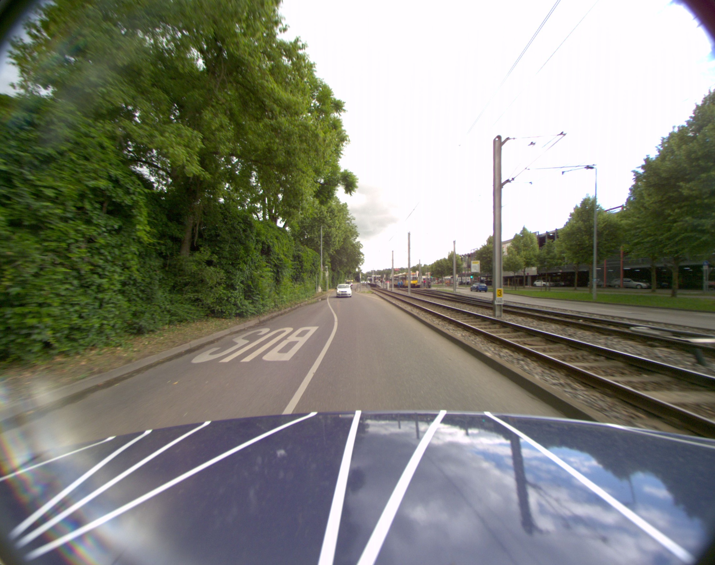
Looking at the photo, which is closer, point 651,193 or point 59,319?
point 59,319

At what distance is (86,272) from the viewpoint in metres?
4.80

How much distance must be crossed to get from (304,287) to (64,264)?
58.3 feet

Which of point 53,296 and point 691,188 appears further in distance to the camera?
point 691,188

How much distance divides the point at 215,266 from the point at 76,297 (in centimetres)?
466

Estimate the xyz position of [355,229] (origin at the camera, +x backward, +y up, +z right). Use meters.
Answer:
(-64.62, 14.43, -0.96)

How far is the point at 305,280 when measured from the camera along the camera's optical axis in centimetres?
2293

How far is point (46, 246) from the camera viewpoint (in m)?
4.06

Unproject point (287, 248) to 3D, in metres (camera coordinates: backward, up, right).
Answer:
(-15.61, 2.30, -4.42)

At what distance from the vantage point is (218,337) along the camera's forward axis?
305 inches

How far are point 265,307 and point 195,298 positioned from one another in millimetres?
3336

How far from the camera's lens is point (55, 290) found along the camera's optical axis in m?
4.28

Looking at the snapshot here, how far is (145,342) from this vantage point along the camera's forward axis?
6586mm

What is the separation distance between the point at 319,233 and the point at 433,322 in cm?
3630

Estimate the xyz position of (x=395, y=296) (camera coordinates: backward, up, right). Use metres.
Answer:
(-26.52, -1.18, 3.90)

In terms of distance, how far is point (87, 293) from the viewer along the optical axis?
188 inches

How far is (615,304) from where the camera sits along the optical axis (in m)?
19.0

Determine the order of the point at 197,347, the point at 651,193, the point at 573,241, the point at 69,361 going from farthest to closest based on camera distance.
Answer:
1. the point at 573,241
2. the point at 651,193
3. the point at 197,347
4. the point at 69,361

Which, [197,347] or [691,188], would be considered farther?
[691,188]

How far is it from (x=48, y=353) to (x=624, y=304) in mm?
28687

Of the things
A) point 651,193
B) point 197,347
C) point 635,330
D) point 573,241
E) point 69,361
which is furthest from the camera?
point 573,241

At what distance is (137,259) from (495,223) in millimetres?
12456

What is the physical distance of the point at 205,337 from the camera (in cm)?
751
